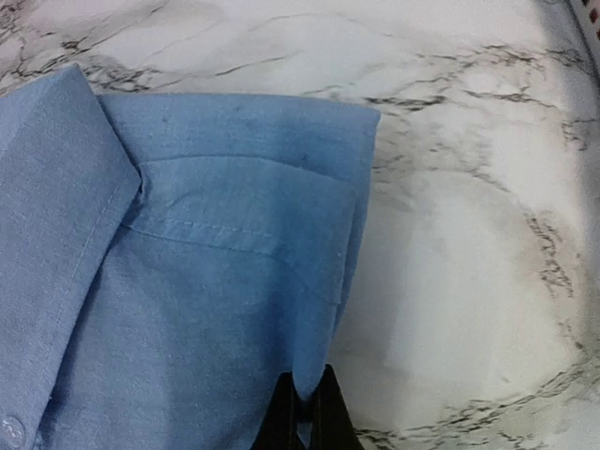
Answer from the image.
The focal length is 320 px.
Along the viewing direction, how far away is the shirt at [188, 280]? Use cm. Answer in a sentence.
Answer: From the look of it, the shirt at [188, 280] is 9.5 cm from the camera.
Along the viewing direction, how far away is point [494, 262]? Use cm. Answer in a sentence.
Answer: From the look of it, point [494, 262] is 9.9 cm from the camera.
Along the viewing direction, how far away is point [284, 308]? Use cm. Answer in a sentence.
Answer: From the look of it, point [284, 308] is 9.2 cm from the camera.
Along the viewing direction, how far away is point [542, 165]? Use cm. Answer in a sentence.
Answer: From the look of it, point [542, 165] is 9.9 cm from the camera.
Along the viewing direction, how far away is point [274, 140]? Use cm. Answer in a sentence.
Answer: From the look of it, point [274, 140] is 9.1 cm from the camera.
